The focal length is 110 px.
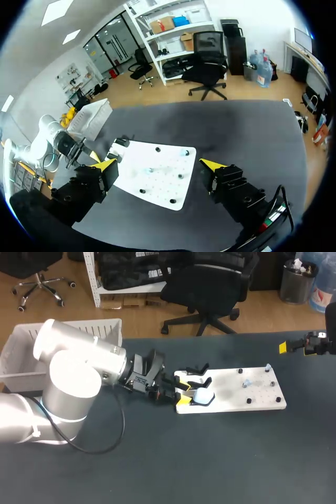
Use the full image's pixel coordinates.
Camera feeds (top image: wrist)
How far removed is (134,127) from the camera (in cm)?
41.9

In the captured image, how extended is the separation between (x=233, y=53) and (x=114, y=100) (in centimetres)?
273.8

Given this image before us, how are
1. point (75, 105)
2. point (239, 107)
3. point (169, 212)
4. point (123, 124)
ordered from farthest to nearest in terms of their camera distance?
point (75, 105) > point (123, 124) > point (239, 107) > point (169, 212)

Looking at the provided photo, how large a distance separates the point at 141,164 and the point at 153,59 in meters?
1.862

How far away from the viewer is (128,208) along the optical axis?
21.5 cm

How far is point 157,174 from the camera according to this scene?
256 mm

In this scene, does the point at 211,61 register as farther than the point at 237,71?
No

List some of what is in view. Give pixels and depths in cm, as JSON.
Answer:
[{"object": "board", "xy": [157, 181], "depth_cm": 24.2}]

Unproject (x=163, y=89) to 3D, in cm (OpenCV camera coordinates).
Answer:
(4.2, -59.5, 199.2)

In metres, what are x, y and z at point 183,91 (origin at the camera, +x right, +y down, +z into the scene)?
(0.347, -0.503, 1.755)

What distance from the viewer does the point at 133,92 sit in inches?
95.20

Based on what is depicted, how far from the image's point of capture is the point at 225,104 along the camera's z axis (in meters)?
0.322

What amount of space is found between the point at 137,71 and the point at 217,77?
5.412ft

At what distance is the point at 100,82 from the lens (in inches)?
164.00

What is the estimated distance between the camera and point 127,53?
343.3 cm

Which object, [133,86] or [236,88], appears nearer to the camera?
[236,88]

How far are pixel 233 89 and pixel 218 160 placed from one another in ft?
5.158

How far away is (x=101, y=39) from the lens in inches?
116.01
